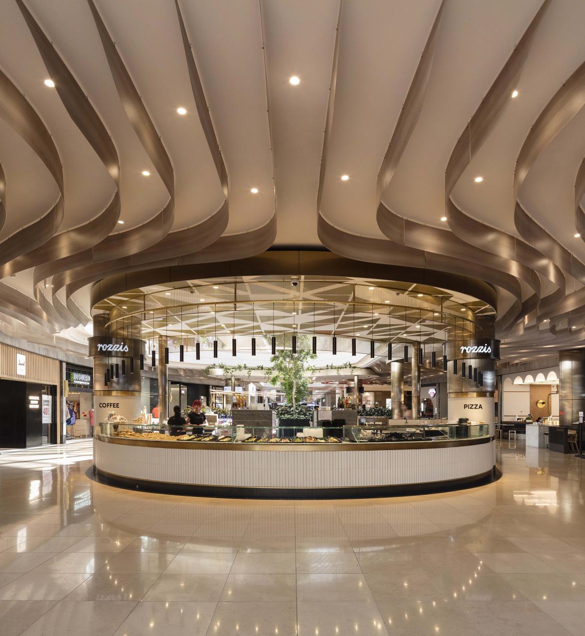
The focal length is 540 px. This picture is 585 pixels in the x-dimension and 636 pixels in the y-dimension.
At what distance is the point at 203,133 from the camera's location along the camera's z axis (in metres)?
5.40

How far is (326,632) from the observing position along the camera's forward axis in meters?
3.56

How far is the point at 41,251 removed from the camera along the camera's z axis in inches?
323

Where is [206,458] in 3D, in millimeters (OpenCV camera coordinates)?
(-1379, 2238, 8633)

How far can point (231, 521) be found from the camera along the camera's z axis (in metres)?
6.79

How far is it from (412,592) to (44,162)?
492 cm

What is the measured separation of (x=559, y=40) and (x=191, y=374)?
3084 cm

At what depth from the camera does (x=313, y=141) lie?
18.3 feet

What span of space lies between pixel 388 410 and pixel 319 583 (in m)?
16.1

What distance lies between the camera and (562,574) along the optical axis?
15.6ft

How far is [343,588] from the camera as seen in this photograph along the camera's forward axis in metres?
4.35

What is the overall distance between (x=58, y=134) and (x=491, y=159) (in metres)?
4.51

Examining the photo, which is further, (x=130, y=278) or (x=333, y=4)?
(x=130, y=278)

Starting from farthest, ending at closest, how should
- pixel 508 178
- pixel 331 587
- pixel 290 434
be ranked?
pixel 290 434
pixel 508 178
pixel 331 587

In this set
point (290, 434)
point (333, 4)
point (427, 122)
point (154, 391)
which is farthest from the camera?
point (154, 391)

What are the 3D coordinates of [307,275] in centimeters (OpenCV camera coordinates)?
(27, -75, 965)

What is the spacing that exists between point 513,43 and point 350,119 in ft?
5.23

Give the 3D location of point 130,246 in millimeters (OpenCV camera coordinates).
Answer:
(-2369, -1040, 7926)

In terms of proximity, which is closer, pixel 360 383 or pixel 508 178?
pixel 508 178

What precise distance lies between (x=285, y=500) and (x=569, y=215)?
575cm

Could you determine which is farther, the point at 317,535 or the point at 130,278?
the point at 130,278

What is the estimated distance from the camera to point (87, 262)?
8344mm

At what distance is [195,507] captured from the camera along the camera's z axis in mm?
7691
